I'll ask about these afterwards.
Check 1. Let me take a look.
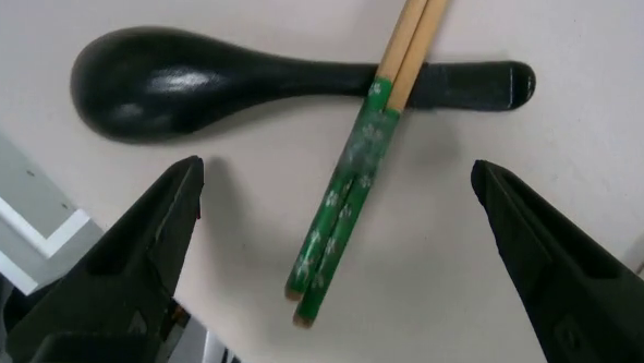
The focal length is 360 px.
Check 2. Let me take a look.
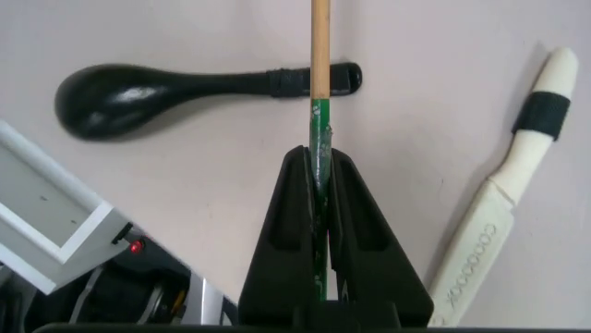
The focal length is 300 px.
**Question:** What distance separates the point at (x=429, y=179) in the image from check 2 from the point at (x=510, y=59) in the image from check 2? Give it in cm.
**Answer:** approx. 11.2 cm

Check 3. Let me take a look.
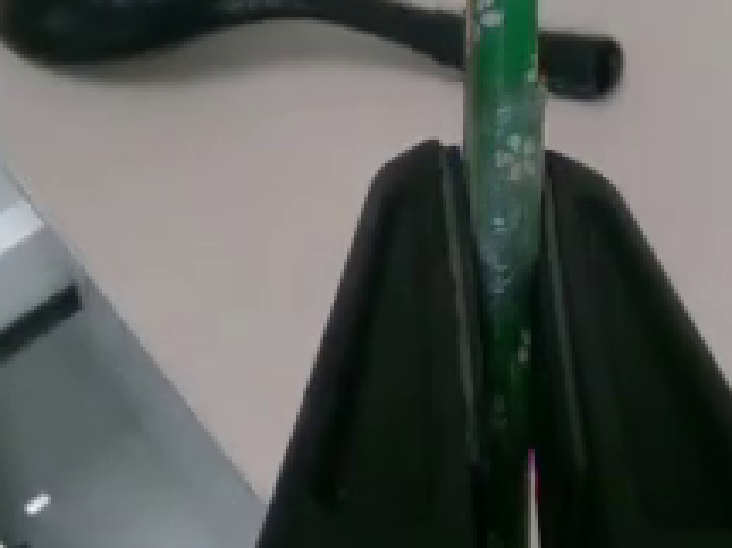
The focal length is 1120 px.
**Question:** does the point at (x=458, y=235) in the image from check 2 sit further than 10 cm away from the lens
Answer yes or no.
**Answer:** yes

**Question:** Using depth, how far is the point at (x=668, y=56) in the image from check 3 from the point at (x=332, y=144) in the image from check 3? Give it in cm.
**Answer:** approx. 11.3 cm

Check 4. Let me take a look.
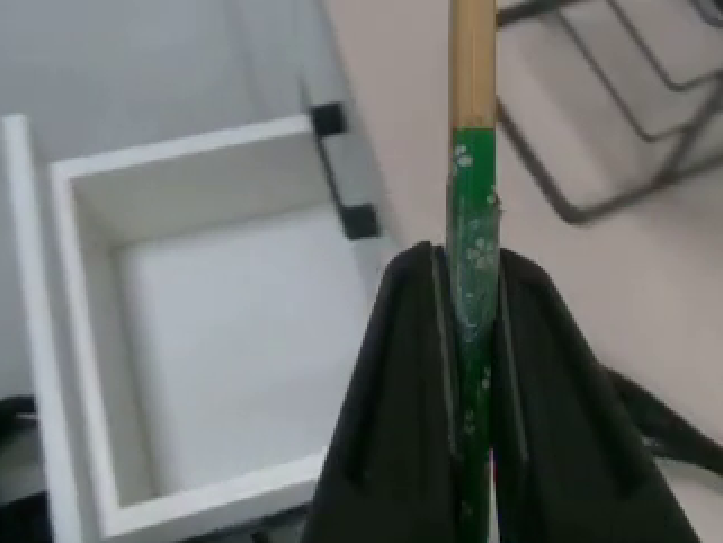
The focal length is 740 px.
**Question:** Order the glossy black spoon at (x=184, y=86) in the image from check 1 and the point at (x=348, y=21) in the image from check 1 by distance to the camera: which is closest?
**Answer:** the glossy black spoon at (x=184, y=86) in the image from check 1

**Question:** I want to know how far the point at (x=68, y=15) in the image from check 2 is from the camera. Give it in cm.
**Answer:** approx. 17.7 cm

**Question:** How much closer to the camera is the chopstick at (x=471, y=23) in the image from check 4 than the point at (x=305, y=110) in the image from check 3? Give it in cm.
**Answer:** 19.6 cm

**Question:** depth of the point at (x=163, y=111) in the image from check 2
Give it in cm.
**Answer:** approx. 16.9 cm

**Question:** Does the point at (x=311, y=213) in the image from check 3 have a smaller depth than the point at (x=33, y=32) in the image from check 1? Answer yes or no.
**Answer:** no

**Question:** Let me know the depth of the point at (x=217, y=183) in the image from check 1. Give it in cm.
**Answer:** approx. 15.0 cm

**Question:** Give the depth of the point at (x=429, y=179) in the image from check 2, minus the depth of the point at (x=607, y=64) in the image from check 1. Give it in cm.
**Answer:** 3.6 cm

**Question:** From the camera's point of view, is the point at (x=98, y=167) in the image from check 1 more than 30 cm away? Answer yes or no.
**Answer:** no

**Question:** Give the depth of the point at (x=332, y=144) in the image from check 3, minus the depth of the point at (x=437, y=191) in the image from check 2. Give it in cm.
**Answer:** 9.9 cm

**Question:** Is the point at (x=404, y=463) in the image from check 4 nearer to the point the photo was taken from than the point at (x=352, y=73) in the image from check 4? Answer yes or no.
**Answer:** yes

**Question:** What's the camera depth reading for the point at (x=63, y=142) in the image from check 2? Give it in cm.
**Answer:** approx. 17.5 cm

